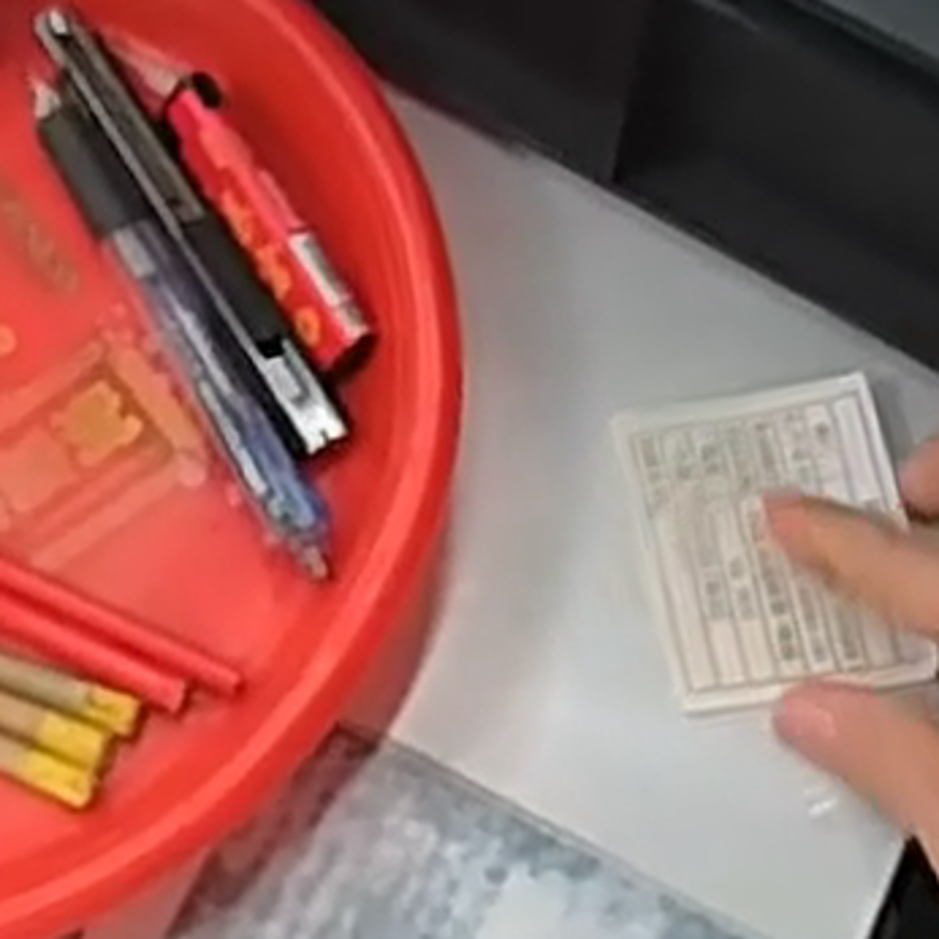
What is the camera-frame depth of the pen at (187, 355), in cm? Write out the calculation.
Edge pixels: (45, 83), (327, 573)
Actual size across the line of sight ≈ 12.7 cm
Size in the image = √((327 − 45)² + (573 − 83)²) = 565 px
Focal length ≈ 2160 px
Distance from the camera = focal length × actual size / size in the image = 2160 × 12.7 / 565 = 48.6 cm
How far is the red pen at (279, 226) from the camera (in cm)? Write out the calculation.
Edge pixels: (174, 81), (357, 363)
Actual size across the line of sight ≈ 7.7 cm
Size in the image = √((357 − 174)² + (363 − 81)²) = 336 px
Distance from the camera = focal length × actual size / size in the image = 2160 × 7.7 / 336 = 49.5 cm
